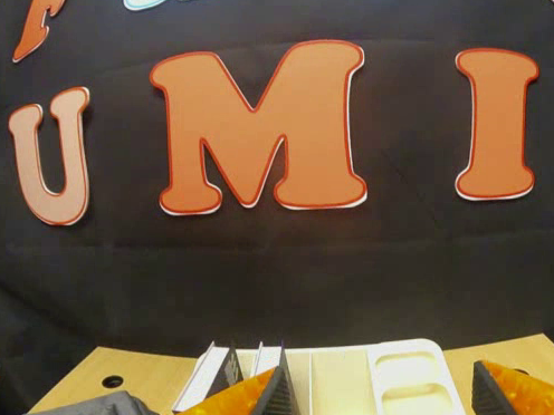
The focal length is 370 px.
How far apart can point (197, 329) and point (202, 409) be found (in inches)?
25.44

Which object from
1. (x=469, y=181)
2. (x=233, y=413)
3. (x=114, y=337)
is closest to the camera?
(x=233, y=413)

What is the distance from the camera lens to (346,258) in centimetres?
59.7

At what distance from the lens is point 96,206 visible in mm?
660

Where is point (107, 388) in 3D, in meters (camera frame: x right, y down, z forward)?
(-0.410, 0.436, 0.637)

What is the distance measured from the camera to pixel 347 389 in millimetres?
468

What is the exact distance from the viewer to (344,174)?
1.811 ft

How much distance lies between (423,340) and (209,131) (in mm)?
483

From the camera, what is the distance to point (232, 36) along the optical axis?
0.562m

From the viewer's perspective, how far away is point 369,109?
1.747 ft

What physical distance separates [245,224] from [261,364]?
28.8 centimetres

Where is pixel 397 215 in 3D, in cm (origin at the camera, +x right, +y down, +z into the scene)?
(19.6, 1.5, 56.4)

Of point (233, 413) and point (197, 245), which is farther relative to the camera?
point (197, 245)

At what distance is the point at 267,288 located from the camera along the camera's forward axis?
2.095 ft

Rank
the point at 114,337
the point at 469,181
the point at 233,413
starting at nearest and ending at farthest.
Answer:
the point at 233,413
the point at 469,181
the point at 114,337

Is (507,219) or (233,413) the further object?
(507,219)

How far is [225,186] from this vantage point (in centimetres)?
59.1

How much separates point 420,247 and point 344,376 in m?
0.279

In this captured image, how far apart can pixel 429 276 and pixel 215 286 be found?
1.303 feet

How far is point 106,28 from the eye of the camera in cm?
62.0

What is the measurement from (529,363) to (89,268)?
959 millimetres

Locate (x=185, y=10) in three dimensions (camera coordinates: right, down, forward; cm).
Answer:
(-20.2, -42.3, 57.8)
